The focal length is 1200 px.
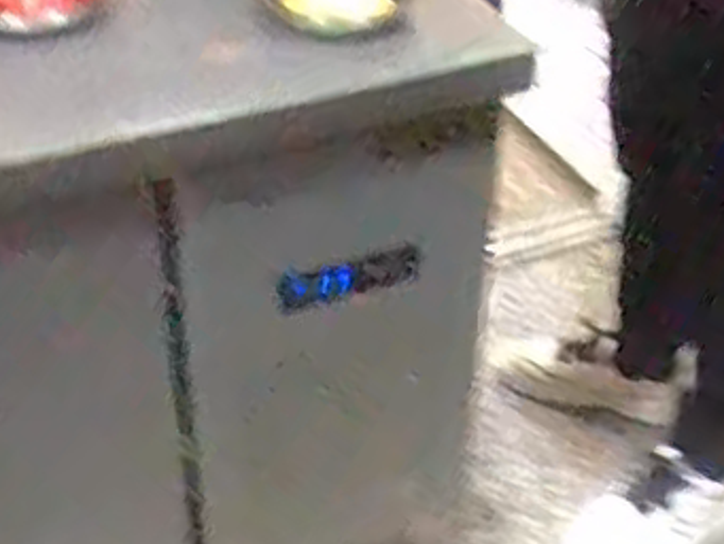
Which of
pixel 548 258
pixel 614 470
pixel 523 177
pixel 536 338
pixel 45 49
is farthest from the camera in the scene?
pixel 523 177

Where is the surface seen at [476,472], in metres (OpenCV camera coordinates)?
(0.160, 0.280, 1.677)

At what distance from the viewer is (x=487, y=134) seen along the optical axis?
1053 millimetres

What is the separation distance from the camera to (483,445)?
172.4cm

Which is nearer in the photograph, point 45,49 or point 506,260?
point 45,49

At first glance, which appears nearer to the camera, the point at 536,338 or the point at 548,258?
the point at 536,338

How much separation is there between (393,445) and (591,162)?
4.021ft

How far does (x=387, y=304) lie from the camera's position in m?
1.109

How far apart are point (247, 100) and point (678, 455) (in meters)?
0.840

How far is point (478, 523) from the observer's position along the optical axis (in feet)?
5.325

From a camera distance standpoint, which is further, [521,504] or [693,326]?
[693,326]

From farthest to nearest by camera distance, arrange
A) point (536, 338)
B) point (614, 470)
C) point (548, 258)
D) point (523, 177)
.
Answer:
point (523, 177) → point (548, 258) → point (536, 338) → point (614, 470)

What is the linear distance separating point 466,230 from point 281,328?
204 millimetres

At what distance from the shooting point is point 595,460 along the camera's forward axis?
5.434 feet

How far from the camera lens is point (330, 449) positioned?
1151mm

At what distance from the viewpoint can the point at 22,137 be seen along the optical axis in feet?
3.502

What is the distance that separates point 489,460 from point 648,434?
0.224 m

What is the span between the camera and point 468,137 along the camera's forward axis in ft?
3.460

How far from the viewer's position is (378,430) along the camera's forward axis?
1.127m

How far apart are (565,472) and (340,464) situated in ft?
1.962

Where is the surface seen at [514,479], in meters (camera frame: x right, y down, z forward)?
(0.213, 0.289, 1.675)

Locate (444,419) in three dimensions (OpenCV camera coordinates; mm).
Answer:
(76, 136, 1107)

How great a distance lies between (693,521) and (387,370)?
0.621 metres
